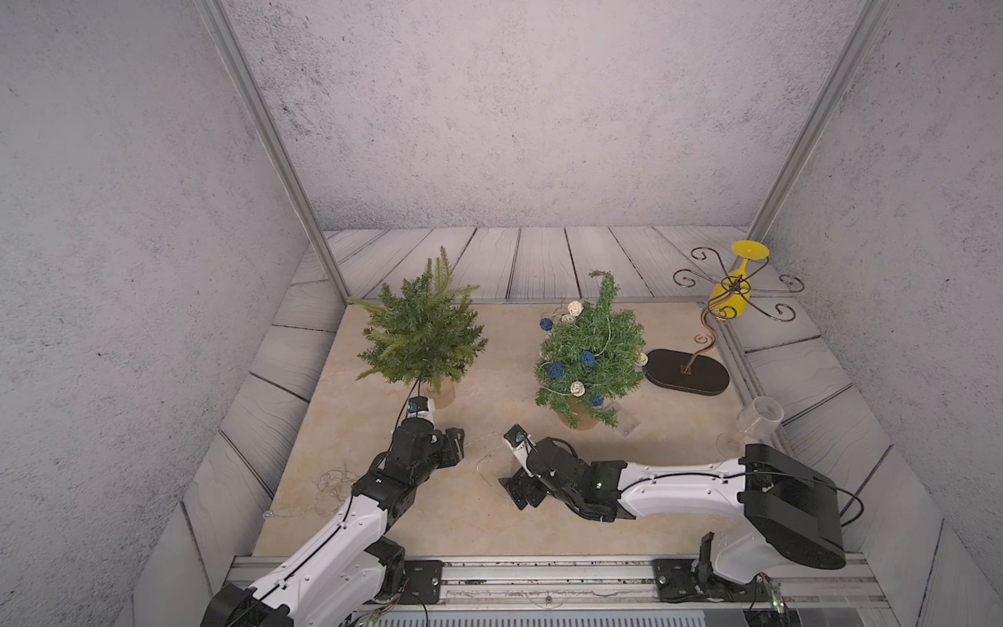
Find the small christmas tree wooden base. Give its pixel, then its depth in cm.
(577, 413), 83.5 cm
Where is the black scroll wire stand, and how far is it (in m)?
(735, 291), 0.822 m
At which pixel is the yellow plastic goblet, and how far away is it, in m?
(730, 297), 0.840 m
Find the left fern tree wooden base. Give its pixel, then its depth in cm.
(426, 331), 72.2 cm
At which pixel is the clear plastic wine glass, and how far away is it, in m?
(761, 416), 0.775 m
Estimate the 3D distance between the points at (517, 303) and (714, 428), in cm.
65.7
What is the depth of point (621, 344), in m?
0.75
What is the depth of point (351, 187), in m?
0.99
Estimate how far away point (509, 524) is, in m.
0.82
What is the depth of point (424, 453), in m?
0.68
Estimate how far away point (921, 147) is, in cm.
65.6
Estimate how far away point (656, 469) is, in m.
0.56
